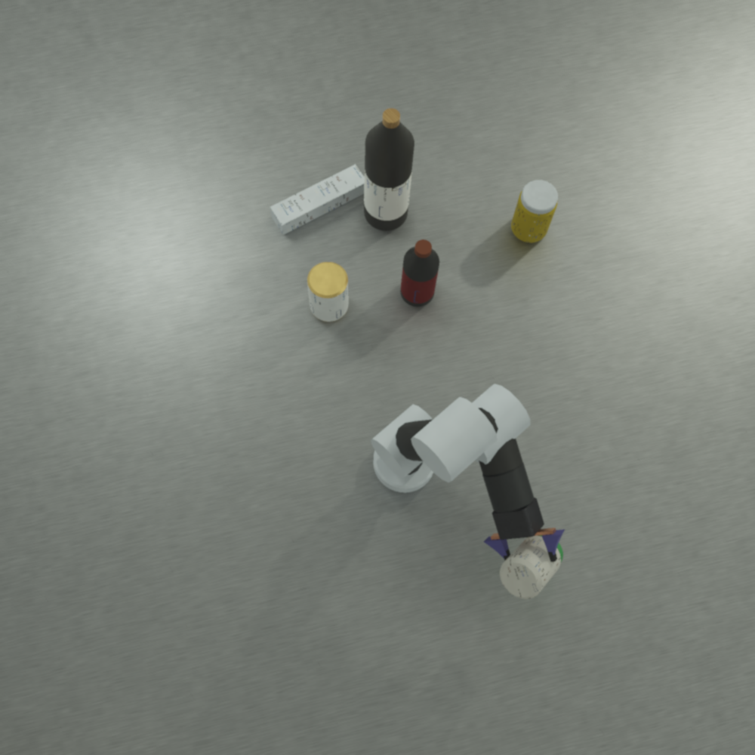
**Question:** Figure out whether the jar at column 529, row 568 or the spot at pixel column 382, row 94 is nearer the camera.
**Answer:** The jar at column 529, row 568 is nearer.

**Question:** The spot at pixel column 281, row 230 — depth?
**Answer:** About 186 centimeters.

**Question:** Quick one: depth of the bottle at column 419, row 274?
**Answer:** It's roughly 170 centimeters from the lens.

**Question:** What's the z-distance of the spot at pixel column 413, row 323 from the camera?
**Answer:** About 180 centimeters from the camera.

